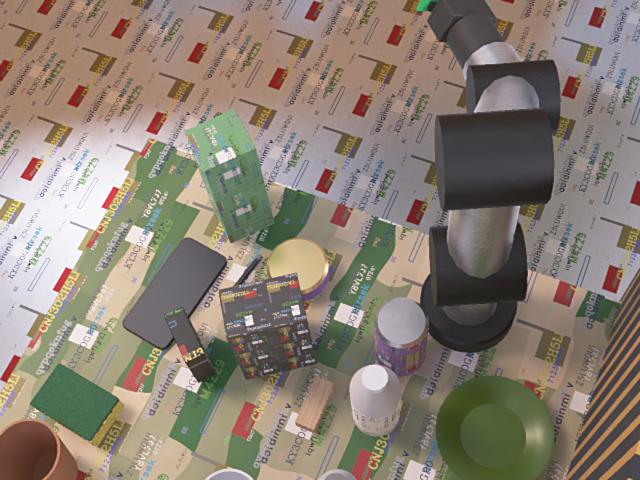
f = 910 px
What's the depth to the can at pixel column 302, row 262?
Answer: 124 cm
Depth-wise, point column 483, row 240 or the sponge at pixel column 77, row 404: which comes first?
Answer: point column 483, row 240
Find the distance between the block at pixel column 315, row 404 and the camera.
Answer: 117 cm
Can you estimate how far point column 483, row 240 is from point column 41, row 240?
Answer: 156 cm
